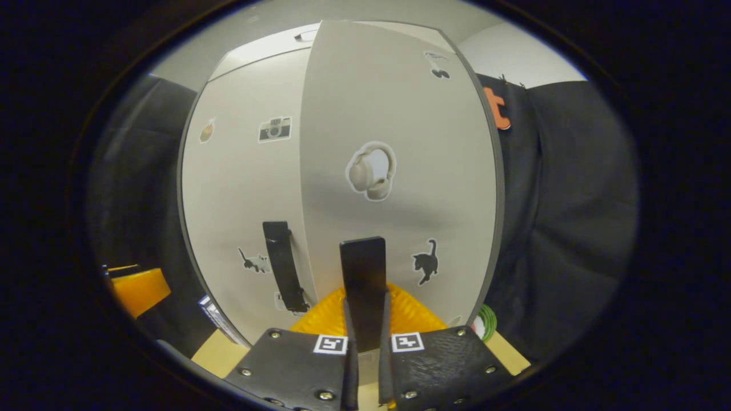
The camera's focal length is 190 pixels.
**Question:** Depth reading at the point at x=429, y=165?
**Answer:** ~4.8 inches.

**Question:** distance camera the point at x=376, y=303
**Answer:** ~4.3 inches.

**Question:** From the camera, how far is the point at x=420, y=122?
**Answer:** ~4.5 inches.

